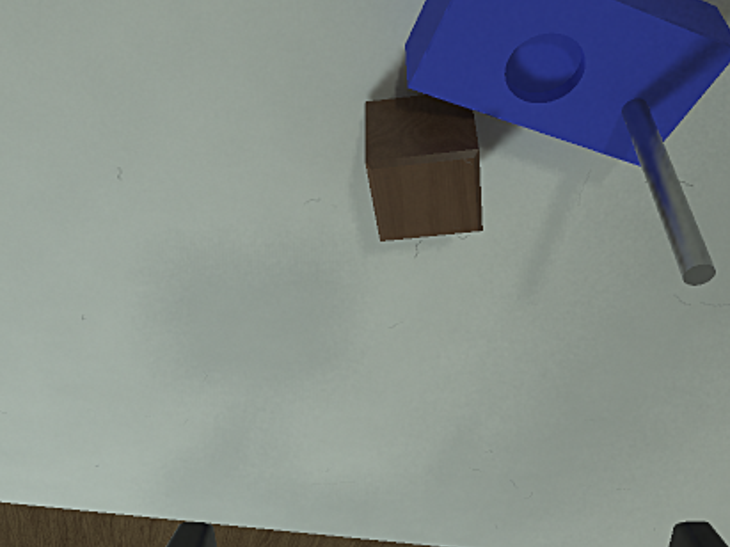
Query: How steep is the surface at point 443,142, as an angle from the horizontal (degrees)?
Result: Roughly 90°.
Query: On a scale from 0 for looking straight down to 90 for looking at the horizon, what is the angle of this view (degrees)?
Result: Roughly 47°.
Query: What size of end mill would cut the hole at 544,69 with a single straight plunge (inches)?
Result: Roughly 0.7 inches.
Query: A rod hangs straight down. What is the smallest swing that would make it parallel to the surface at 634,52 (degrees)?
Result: Roughly 90°.
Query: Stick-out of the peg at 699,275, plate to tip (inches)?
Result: Roughly 2.1 inches.
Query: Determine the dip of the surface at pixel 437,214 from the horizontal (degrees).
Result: Roughly 0°.
